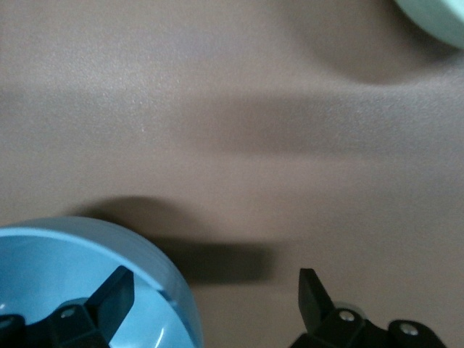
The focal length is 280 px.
Robot, how far are your fingertips from the blue bowl @ (87, 283)? -> 7.8 cm
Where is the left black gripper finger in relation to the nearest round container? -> The left finger is over the opening of the blue bowl.
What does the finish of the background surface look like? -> Smooth, plain and slightly shiny
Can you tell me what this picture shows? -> Two black gripper fingers reach in at the bottom of a view of a plain greyish-beige surface, with a blue bowl at the lower left and part of a pale greenish rounded object at the top right.
